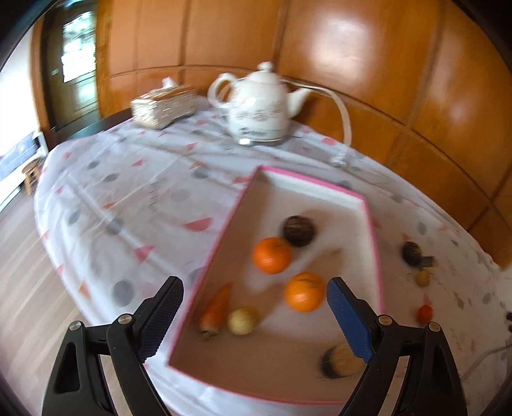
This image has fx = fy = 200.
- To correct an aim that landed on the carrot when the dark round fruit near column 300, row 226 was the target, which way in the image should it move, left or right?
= right
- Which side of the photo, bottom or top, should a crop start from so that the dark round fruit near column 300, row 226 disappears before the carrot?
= top
